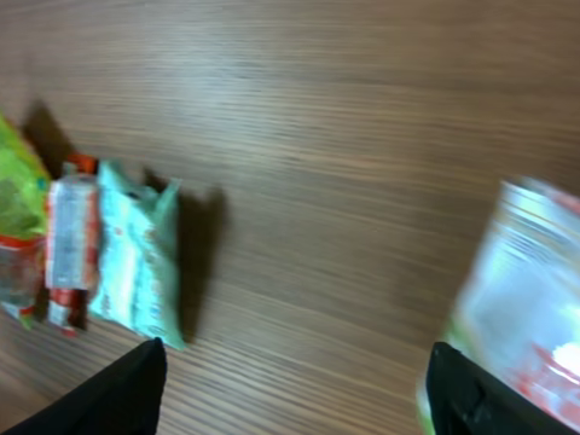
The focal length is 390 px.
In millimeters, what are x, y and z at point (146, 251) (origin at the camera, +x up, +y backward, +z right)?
(-21, -242, -88)

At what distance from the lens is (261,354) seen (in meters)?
0.26

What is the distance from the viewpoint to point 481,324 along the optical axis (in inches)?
7.74

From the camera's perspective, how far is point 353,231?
0.735 feet

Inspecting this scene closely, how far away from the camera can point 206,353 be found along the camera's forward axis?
0.28 metres

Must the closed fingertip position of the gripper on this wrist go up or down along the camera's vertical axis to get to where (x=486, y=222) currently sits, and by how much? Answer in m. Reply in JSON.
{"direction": "up", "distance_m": 0.032}

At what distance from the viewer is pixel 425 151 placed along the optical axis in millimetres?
203

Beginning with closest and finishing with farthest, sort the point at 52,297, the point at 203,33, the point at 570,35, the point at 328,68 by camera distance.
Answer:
the point at 570,35 → the point at 328,68 → the point at 203,33 → the point at 52,297

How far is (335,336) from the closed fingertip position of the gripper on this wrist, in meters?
0.15

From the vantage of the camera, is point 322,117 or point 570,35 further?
point 322,117

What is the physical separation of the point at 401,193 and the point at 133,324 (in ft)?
0.65

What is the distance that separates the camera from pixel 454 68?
7.61 inches

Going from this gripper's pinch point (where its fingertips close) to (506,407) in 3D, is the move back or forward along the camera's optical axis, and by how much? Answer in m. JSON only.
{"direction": "back", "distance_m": 0.033}

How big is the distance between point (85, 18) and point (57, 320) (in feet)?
0.80

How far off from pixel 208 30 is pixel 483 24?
163 mm

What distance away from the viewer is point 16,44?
337 millimetres

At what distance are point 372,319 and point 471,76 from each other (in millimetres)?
139

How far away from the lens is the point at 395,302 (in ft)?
0.71

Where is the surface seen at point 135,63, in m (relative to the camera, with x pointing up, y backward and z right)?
(0.111, -0.282, -0.111)

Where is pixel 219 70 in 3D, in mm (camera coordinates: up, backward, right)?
(94, -252, -45)

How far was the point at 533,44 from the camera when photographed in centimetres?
17.8

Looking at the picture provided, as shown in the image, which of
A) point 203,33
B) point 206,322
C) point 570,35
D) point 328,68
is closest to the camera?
point 570,35

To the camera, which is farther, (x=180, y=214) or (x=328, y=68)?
(x=180, y=214)

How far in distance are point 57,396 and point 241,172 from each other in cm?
28.7

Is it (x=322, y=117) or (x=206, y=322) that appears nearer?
(x=322, y=117)

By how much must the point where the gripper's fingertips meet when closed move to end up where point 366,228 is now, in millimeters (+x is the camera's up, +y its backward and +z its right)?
(28, -126, 42)

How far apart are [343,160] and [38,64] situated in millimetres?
279
